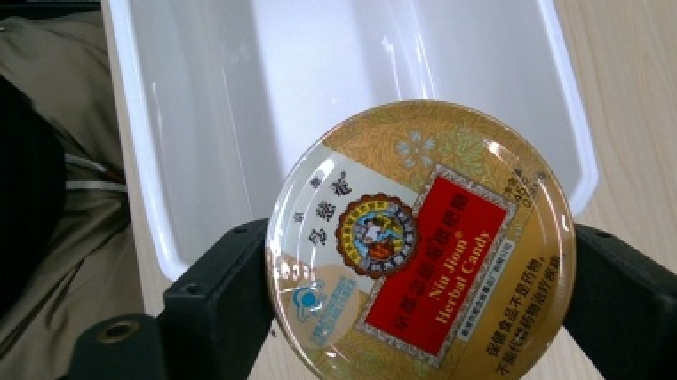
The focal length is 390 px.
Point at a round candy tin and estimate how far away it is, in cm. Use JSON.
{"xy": [422, 235], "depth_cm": 8.2}
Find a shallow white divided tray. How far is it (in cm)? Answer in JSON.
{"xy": [247, 73], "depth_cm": 28.4}
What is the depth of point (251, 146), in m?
0.28
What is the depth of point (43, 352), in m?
0.30
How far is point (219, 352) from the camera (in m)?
0.07
